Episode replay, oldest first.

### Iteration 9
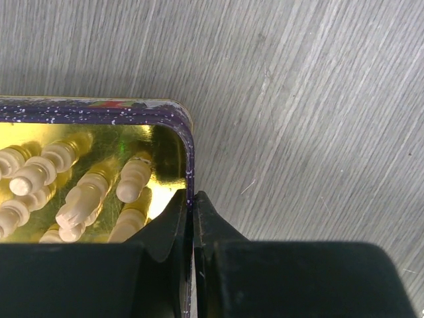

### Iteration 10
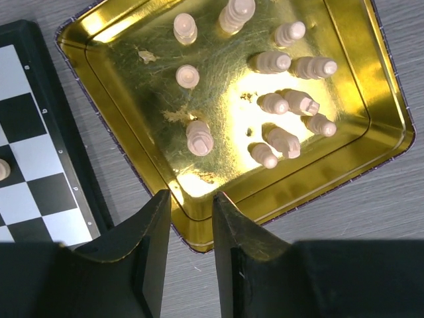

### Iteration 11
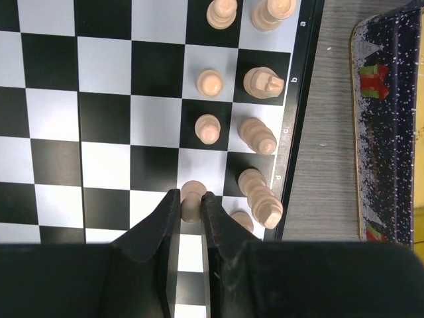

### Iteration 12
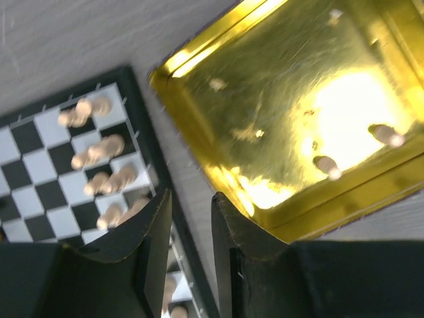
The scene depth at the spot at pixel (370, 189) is 236 mm.
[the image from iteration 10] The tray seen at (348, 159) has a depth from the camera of 220 mm.
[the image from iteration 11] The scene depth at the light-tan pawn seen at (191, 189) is 152 mm.
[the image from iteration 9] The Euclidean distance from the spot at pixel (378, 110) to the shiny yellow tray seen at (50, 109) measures 162 mm.
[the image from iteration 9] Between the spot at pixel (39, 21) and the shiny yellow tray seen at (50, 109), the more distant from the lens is the spot at pixel (39, 21).
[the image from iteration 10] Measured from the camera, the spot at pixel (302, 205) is 194 mm away.
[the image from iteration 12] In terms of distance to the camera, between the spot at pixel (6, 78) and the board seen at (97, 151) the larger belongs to the spot at pixel (6, 78).
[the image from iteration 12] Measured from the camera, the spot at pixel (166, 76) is 240 mm away.
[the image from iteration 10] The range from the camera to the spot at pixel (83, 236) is 232 mm.
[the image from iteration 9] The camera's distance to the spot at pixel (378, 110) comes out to 161 mm.
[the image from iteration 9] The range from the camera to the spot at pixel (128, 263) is 36 mm.
